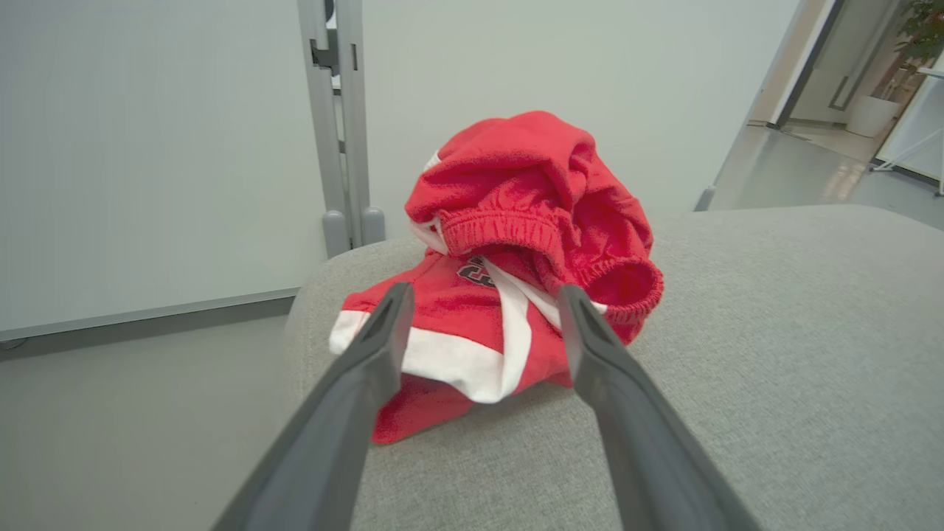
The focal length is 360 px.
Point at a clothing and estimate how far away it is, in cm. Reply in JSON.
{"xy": [532, 243], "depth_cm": 17.2}
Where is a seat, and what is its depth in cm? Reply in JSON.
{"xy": [774, 355], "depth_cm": 26.5}
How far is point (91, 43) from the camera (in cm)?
40.9
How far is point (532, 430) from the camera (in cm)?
20.7
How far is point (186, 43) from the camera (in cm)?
44.8
